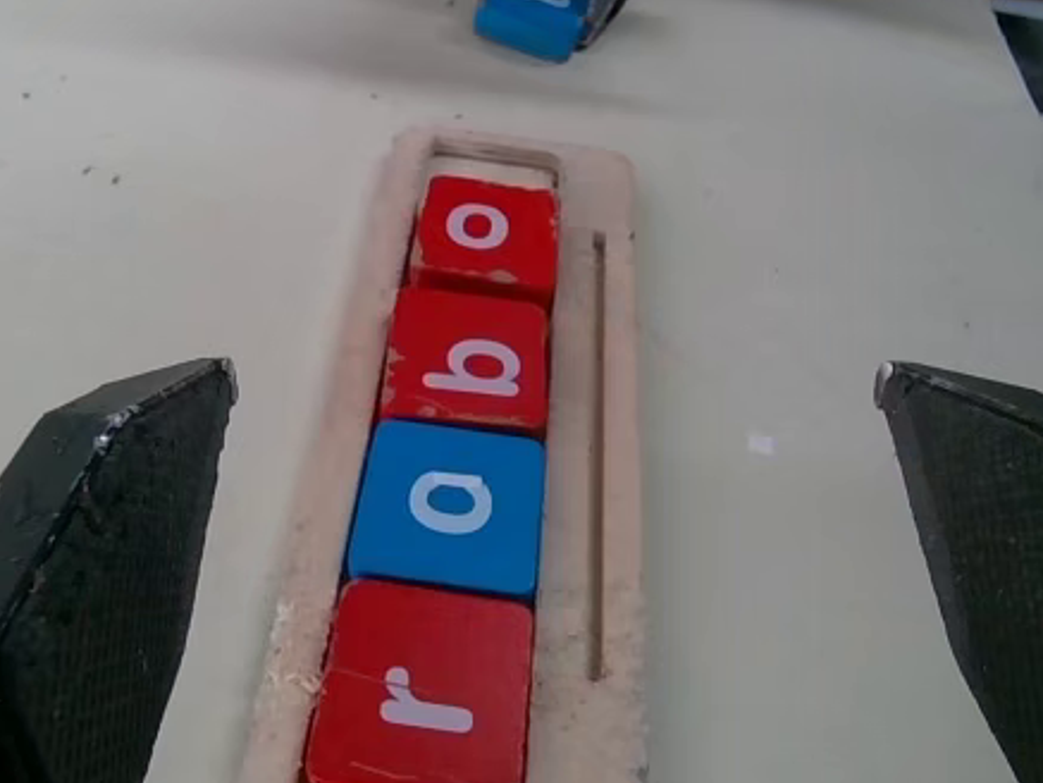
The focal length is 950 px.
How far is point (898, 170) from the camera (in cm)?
25.6
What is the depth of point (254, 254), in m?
0.203
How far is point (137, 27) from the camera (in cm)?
25.3
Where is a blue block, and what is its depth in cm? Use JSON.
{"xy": [449, 507], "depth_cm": 16.2}
